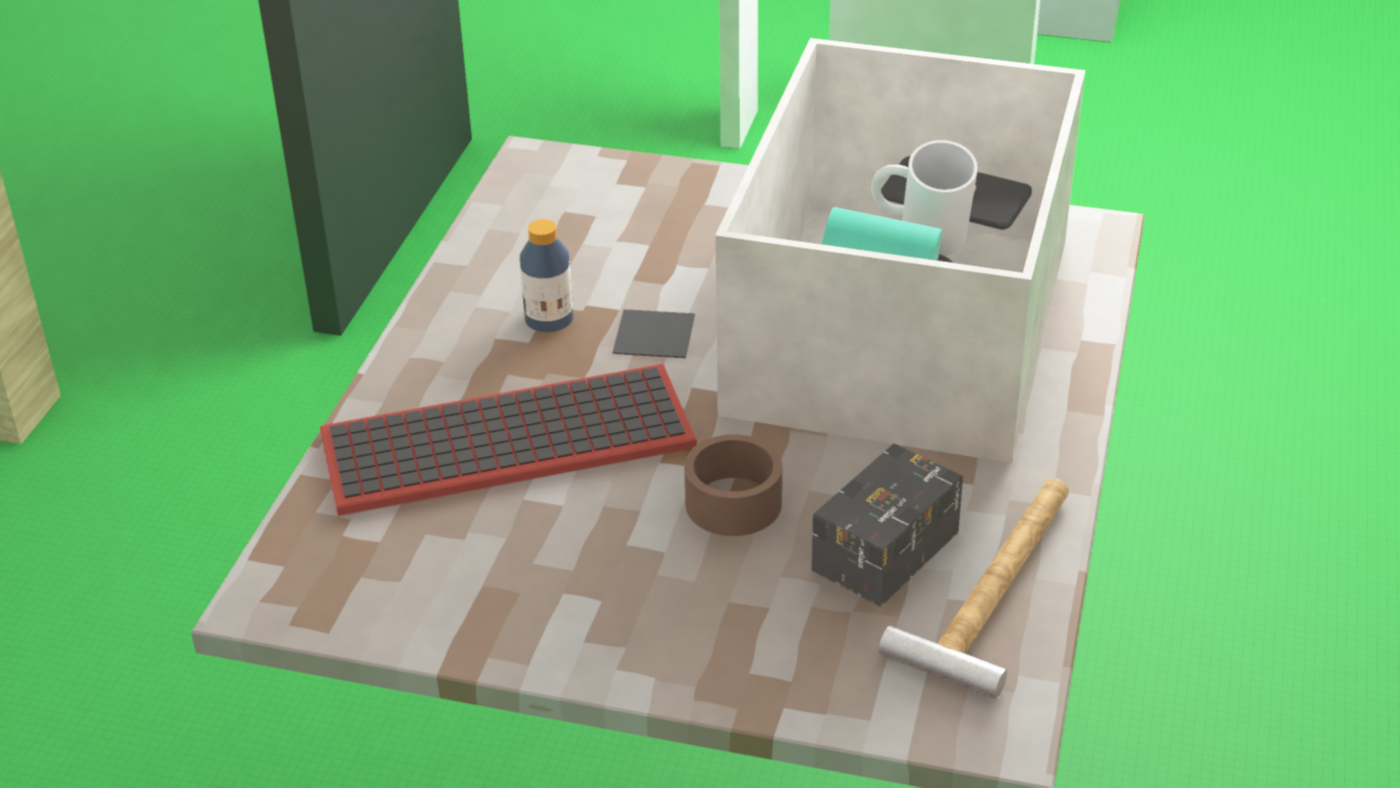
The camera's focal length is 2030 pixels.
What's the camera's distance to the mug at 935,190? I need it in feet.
6.8
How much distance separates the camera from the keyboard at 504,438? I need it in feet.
6.6
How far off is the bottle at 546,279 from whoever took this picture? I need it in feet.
7.0
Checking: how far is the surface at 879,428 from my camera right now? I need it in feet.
6.6
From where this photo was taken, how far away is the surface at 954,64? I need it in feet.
7.2
